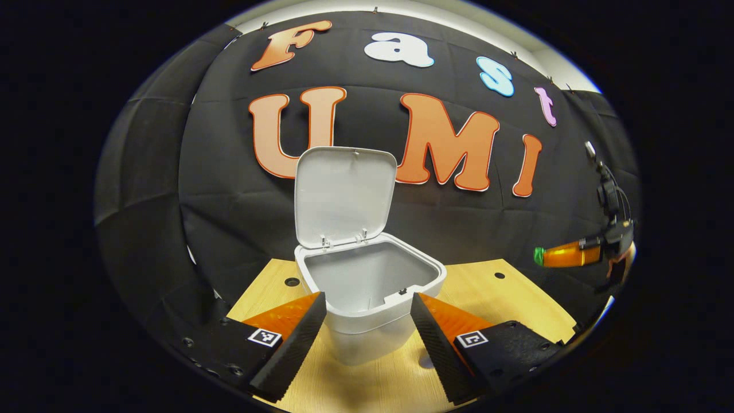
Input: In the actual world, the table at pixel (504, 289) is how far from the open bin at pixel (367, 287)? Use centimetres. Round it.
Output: Best guess: 55 cm.
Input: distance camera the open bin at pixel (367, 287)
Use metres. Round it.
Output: The camera is 0.48 m from the open bin at pixel (367, 287).
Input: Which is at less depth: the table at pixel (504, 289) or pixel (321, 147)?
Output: The nearer one is pixel (321, 147).
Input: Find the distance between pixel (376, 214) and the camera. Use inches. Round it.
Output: Estimated at 16 in.
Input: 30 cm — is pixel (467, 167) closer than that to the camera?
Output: No
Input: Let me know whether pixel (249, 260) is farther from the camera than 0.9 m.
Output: No
